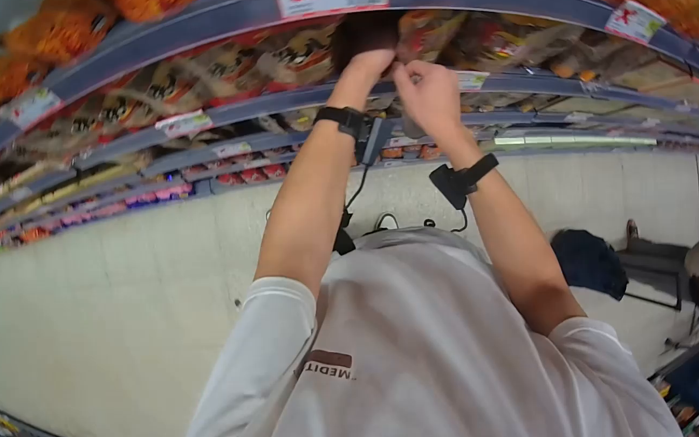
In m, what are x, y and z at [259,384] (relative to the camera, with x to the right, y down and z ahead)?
(-0.070, 0.130, 0.230)

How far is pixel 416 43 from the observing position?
15.73 inches

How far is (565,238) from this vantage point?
1392 millimetres

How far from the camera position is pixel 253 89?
1.664 ft

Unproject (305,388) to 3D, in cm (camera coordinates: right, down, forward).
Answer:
(-3.4, 13.1, 23.2)

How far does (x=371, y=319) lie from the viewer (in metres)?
0.327

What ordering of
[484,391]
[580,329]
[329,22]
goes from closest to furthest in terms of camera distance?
[484,391] < [580,329] < [329,22]

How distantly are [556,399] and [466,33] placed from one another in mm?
485

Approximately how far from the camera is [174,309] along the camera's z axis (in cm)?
156.1

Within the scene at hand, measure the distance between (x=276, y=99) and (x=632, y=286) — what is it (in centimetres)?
148.9

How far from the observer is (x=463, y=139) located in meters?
0.430

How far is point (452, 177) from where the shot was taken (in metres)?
0.476

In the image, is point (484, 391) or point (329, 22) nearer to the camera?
point (484, 391)

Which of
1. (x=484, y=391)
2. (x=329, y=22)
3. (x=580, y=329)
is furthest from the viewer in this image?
(x=329, y=22)

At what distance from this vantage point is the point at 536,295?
36.3 cm

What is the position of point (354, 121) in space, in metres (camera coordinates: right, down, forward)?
(0.007, -0.123, 0.406)

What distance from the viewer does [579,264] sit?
1.263 meters

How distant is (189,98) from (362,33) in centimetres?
28.1

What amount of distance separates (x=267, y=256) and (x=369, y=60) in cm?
28.9

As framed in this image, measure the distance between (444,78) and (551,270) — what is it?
0.959 ft

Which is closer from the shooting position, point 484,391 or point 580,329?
point 484,391

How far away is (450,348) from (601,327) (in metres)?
0.189
